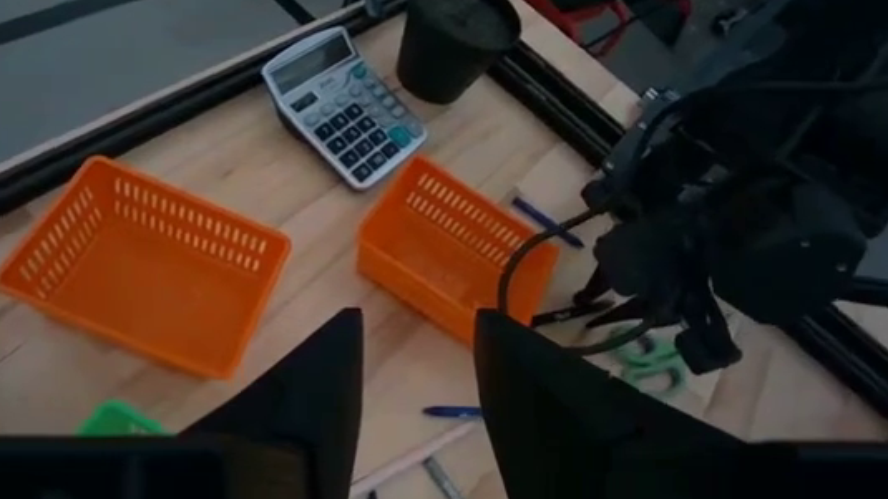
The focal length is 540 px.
Please estimate the fingertips' distance from the pale white stick seen at (x=412, y=458). In mm, please. Just the number.
318
How far apart are the fingertips and the dark blue pen seen at (x=437, y=411)? In mm, please. Just the number.
330
